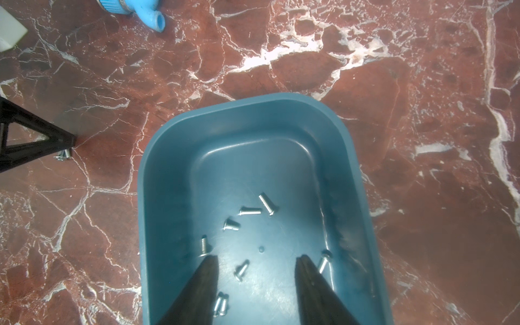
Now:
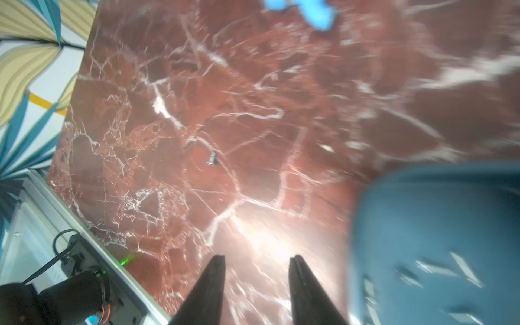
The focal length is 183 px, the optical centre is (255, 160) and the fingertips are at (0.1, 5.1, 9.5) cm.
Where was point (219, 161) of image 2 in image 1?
[69, 156]
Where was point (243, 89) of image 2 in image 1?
[93, 84]
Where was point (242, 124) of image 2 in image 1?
[93, 116]
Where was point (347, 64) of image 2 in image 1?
[179, 57]
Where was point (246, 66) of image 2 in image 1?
[97, 63]
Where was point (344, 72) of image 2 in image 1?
[178, 63]
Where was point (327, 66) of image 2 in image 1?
[165, 60]
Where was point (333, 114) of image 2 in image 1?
[171, 98]
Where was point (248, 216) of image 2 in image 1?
[99, 207]
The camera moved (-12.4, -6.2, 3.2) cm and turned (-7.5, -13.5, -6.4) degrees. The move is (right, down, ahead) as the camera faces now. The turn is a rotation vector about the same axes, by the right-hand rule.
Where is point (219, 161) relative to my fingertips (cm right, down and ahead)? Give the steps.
Match in image 1: (69, 156)
Lens distortion: small
With the camera's turn undone = (69, 156) rotated by (7.5, 13.5, 6.4) degrees = (141, 119)
Shift in x = 141 - 219 = -78 px
Pixels from centre = 141 - 255 = -114 px
Depth = (focal length * move right - pixels from centre * move ahead) / shift = (183 * (-12.4) - (-114) * 3.2) / (-78) = (-2269.2 - (-364.8)) / (-78) = -1904.4 / (-78) = 24.4 cm
Right of the camera = (x - centre x) * depth / focal length = (219 - 255) * 24.4 / 183 = -4.8 cm
Down from the camera = (y - centre y) * depth / focal length = (161 - 160) * 24.4 / 183 = 0.1 cm
Offset = (right, down, depth) - fingertips = (-4.8, 0.1, 24.4) - (0.1, 5.1, 9.5) = (-4.9, -5.0, 14.9) cm
Would the fingertips close on that exact spot? no
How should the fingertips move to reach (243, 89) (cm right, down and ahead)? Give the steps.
Match in image 1: (93, 84)
Lens distortion: small
With the camera's turn undone = (93, 84) rotated by (7.5, 13.5, 6.4) degrees = (159, 55)
Shift in x = 159 - 243 = -84 px
Pixels from centre = 159 - 255 = -96 px
Depth = (focal length * move right - pixels from centre * move ahead) / shift = (183 * (-12.4) - (-96) * 3.2) / (-84) = (-2269.2 - (-307.2)) / (-84) = -1962 / (-84) = 23.4 cm
Right of the camera: about -1.6 cm
Down from the camera: about -8.4 cm
Offset = (right, down, depth) - fingertips = (-1.6, -8.4, 23.4) - (0.1, 5.1, 9.5) = (-1.7, -13.5, 13.9) cm
Would the fingertips close on that exact spot? no
